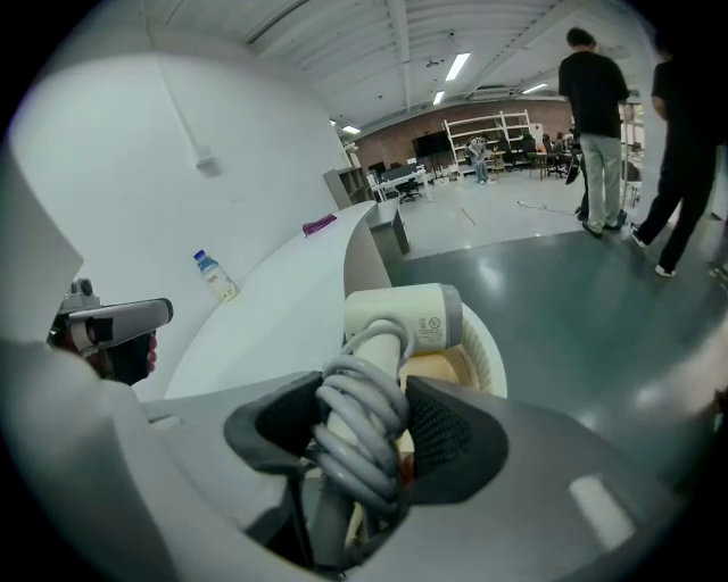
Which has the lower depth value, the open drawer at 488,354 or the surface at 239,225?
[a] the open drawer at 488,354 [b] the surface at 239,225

[a] the open drawer at 488,354

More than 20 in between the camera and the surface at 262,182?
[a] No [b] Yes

[b] Yes

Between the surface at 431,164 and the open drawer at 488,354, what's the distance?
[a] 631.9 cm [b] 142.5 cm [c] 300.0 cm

[a] 631.9 cm

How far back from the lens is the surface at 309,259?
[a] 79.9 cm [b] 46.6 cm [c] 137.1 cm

[b] 46.6 cm

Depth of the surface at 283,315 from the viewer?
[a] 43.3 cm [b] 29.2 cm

[b] 29.2 cm

